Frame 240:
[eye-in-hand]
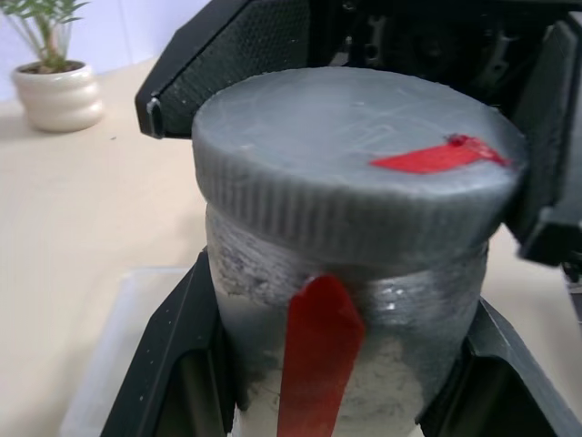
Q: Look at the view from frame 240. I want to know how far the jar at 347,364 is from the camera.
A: Its depth is about 5.5 cm.
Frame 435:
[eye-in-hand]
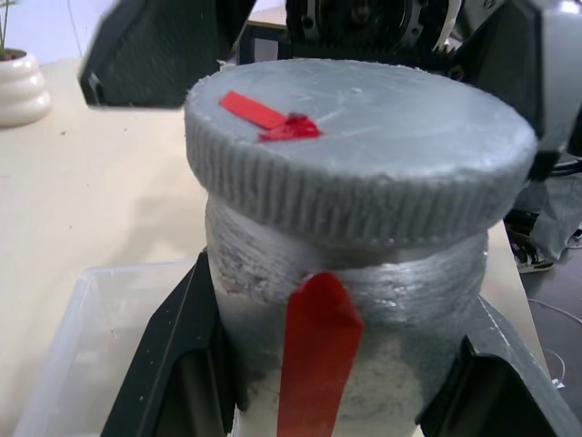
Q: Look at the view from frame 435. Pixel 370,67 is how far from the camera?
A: Somewhere near 7.1 cm.
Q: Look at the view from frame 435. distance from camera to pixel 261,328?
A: Around 5.7 cm.
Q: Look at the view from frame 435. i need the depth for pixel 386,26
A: It's about 12.1 cm away.
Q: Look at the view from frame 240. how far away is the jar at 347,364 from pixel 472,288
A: I get 2.4 cm.
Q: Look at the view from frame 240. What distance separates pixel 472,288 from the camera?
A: Close to 5.8 cm.
